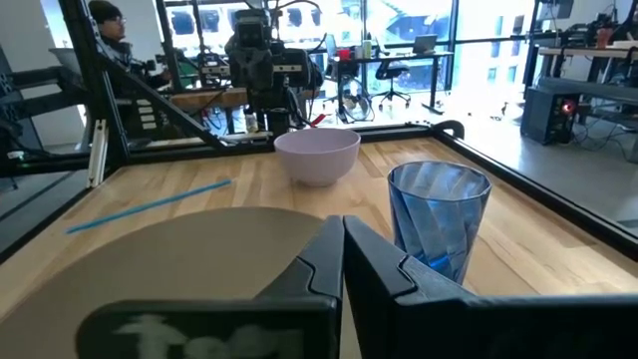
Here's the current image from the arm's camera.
Planning a pinch grasp: is the bowl near [326, 163] narrower than the 0.3m finger gap? Return JSON. Answer: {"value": true}
Quick one: depth of the cup near [440, 189]? In m, please. Return JSON. Answer: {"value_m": 0.314}
